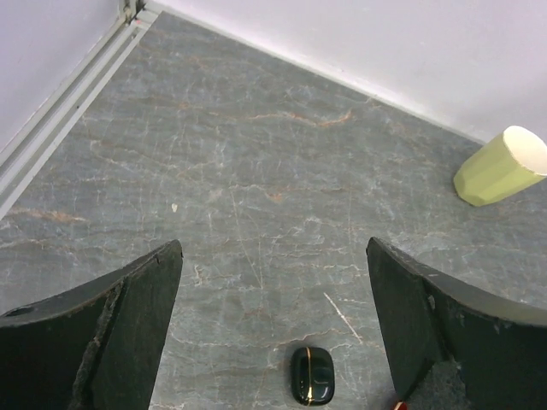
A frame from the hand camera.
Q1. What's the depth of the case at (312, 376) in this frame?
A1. 323 mm

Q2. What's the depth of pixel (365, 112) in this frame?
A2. 564 mm

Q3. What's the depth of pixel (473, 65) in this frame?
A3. 537 mm

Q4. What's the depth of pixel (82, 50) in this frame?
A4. 484 mm

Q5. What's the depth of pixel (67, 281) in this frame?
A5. 321 mm

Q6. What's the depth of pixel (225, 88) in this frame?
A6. 497 mm

